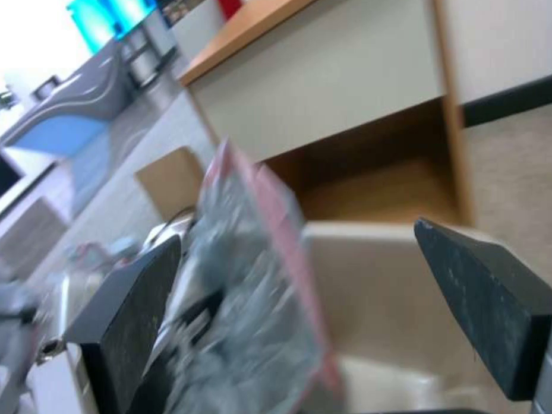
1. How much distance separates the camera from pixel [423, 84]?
39 centimeters.
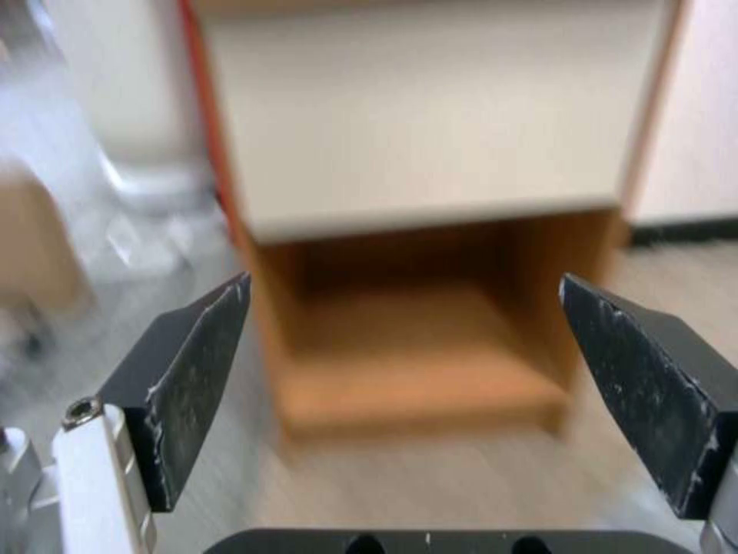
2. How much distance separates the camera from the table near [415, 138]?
32 centimeters.
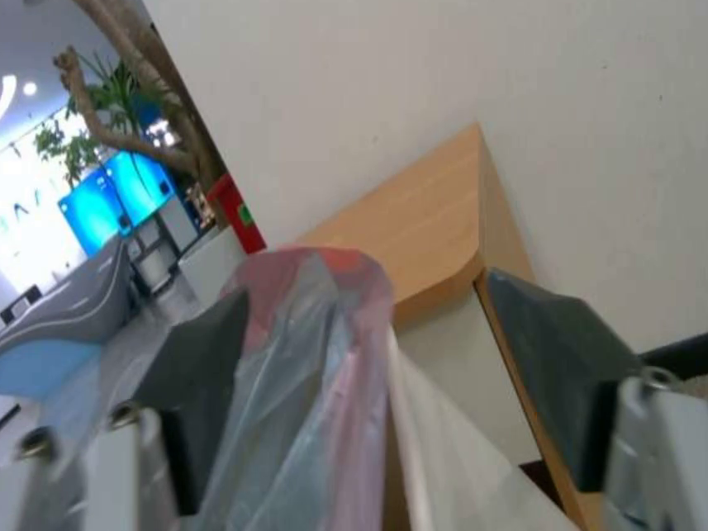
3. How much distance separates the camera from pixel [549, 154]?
62 centimeters.
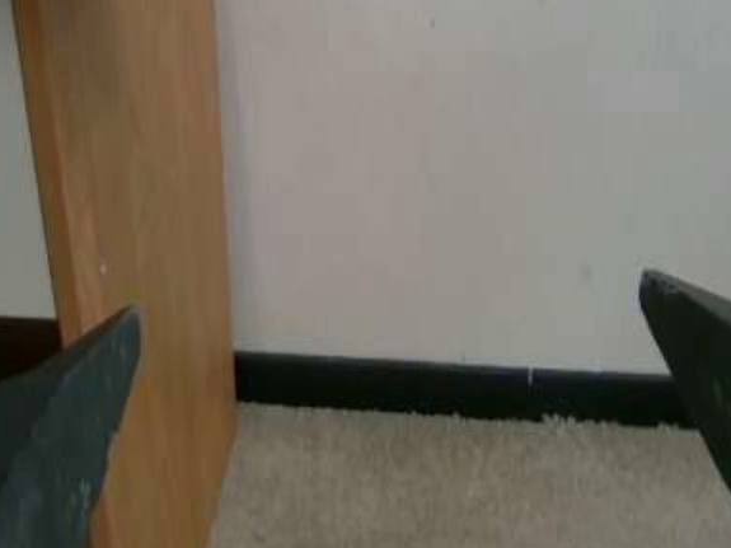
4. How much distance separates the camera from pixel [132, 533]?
41 centimeters.
